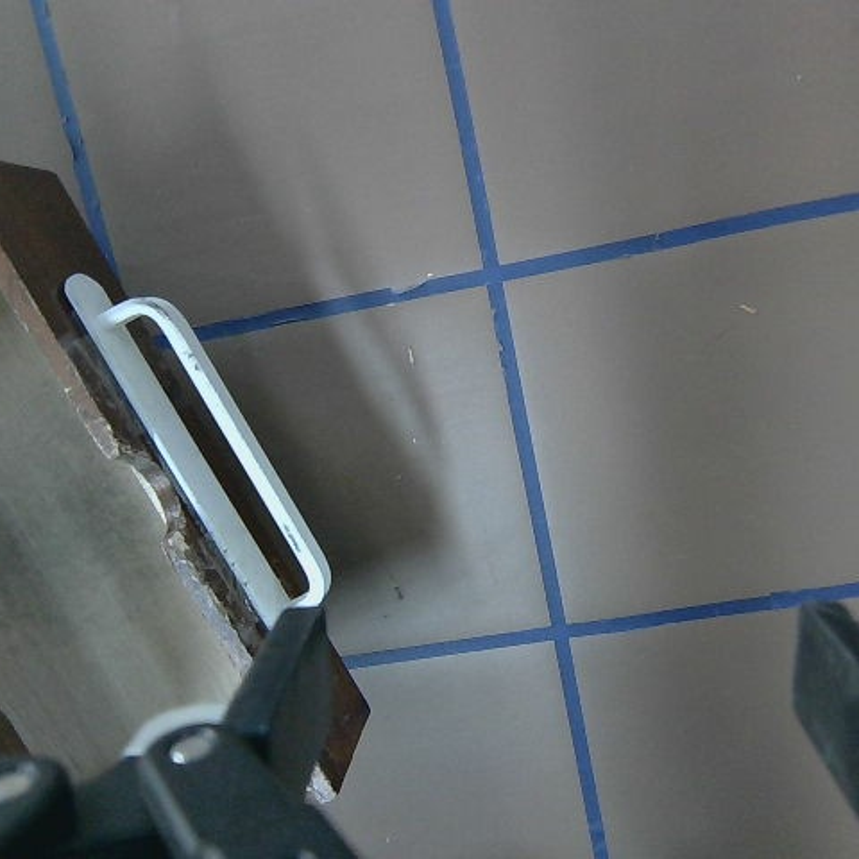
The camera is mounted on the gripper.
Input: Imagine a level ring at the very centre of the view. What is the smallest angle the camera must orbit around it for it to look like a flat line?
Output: approx. 74 deg
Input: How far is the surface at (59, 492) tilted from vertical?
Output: approx. 88 deg
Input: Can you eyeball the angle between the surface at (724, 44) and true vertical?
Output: approx. 90 deg
